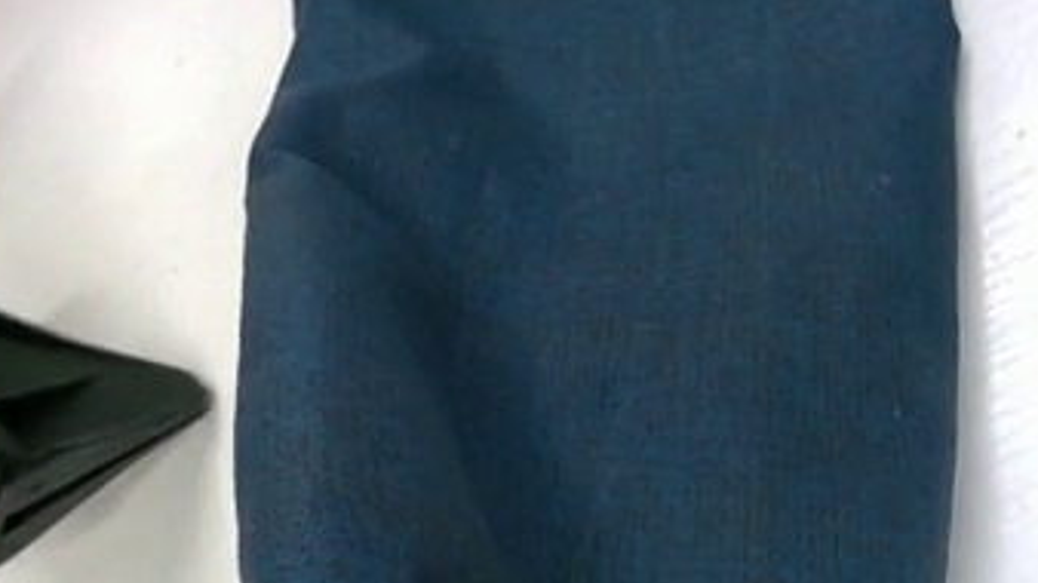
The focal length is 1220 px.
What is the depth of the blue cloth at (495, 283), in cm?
24.2
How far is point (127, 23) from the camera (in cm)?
43.7
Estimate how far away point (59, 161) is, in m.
0.451
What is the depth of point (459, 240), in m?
0.273
